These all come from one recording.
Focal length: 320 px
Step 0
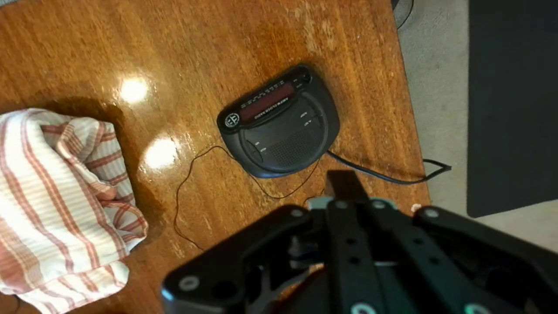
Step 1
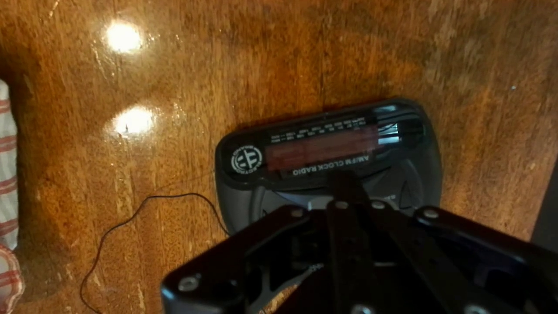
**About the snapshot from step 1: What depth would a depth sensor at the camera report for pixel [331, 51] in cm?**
19.5 cm

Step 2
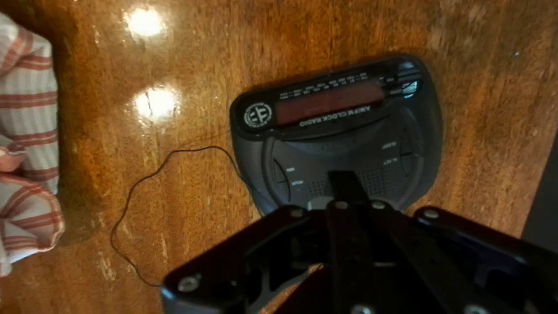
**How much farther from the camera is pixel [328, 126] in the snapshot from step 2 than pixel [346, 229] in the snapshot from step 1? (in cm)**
8.6 cm

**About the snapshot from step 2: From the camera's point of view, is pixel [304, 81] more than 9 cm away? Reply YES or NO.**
YES

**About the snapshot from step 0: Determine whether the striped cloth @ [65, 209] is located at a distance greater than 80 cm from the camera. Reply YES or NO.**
NO

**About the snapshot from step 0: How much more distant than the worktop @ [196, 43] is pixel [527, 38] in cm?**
75.8 cm

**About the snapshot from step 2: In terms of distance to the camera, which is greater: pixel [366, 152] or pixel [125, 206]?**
Pixel [125, 206]

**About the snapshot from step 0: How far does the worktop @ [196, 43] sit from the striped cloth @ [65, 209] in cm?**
22.8 cm

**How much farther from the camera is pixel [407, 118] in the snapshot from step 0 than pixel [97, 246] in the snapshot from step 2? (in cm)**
12.9 cm

